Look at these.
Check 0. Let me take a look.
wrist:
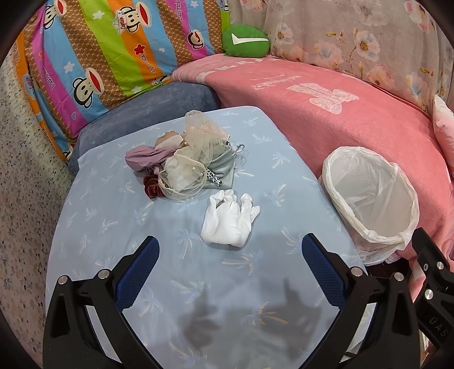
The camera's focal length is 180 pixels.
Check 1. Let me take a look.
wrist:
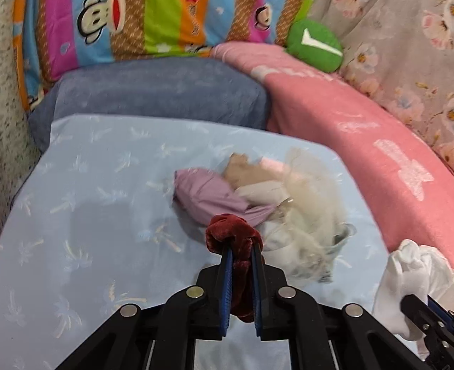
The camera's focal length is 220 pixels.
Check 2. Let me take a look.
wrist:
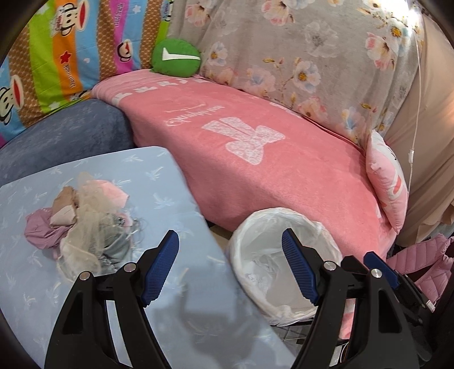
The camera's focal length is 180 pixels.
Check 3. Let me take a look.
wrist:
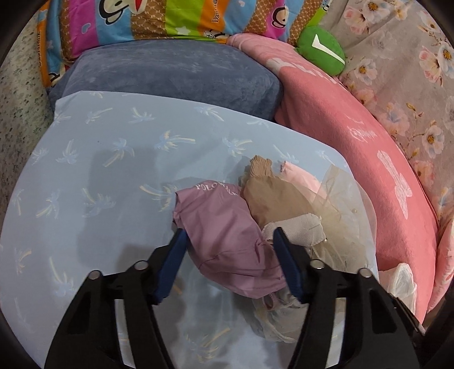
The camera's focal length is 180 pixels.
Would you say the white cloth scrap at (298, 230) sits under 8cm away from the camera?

no

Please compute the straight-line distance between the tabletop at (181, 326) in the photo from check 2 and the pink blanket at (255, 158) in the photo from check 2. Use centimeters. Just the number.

41.6

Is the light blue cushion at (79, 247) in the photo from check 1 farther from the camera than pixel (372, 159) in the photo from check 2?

no

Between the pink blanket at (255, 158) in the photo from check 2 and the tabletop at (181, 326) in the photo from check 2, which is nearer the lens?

tabletop

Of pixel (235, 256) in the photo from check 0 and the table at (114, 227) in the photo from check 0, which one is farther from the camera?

table at (114, 227) in the photo from check 0

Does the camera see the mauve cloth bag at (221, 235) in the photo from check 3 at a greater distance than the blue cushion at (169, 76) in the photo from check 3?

no

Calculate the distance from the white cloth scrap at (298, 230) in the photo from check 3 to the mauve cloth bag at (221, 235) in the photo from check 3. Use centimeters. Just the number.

7.7

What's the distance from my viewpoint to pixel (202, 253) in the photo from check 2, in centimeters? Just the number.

28.9

